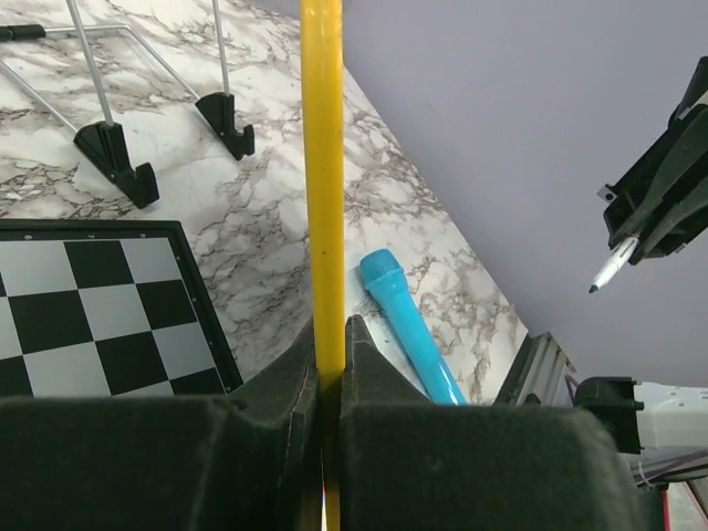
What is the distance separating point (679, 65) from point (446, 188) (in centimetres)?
39.4

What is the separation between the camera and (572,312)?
0.792 m

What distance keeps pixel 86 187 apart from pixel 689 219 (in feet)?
1.510

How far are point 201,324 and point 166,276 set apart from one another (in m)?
0.044

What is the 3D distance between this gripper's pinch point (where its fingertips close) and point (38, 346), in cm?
19.3

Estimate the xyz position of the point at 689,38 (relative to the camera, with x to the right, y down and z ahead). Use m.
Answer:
(0.466, -0.326, 0.602)

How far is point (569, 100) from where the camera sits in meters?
0.699

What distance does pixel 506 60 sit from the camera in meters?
0.732

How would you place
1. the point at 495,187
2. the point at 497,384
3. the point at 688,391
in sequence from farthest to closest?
the point at 495,187, the point at 497,384, the point at 688,391

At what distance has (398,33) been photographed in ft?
2.671

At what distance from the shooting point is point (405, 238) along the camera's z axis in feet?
2.117

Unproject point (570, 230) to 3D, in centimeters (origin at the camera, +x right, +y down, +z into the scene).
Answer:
(37.3, -7.0, 75.4)

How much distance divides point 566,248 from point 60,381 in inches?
29.93

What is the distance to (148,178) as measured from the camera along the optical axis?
1.110ft

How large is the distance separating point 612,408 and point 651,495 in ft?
1.422

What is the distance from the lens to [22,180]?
0.299m

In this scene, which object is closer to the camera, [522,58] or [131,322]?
[131,322]

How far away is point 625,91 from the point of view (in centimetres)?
65.7

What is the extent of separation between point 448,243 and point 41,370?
24.19 inches

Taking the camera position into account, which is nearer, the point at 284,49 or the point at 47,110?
the point at 47,110

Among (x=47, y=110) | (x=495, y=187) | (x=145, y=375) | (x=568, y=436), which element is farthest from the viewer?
(x=495, y=187)

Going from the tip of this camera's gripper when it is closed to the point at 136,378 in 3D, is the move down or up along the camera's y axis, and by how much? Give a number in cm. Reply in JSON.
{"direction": "down", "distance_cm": 4.8}

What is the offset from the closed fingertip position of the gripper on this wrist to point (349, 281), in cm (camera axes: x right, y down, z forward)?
(-0.3, -0.6, 34.7)

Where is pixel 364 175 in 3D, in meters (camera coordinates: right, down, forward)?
(0.011, -0.144, 0.655)

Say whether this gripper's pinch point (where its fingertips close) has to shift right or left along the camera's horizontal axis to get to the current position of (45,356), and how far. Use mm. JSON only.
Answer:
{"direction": "left", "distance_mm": 166}

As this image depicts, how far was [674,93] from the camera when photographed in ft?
2.052
